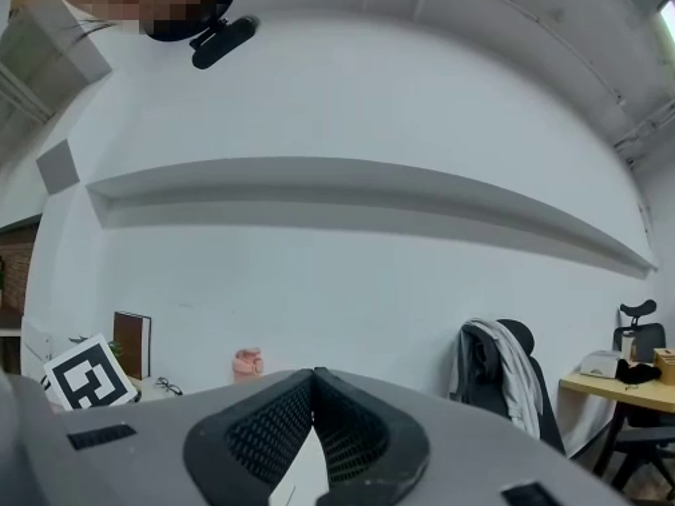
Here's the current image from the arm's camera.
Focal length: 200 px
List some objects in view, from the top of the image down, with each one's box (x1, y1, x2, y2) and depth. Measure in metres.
1. pink bag: [233, 348, 263, 383]; 0.497 m
2. wooden table: [128, 376, 176, 403]; 0.477 m

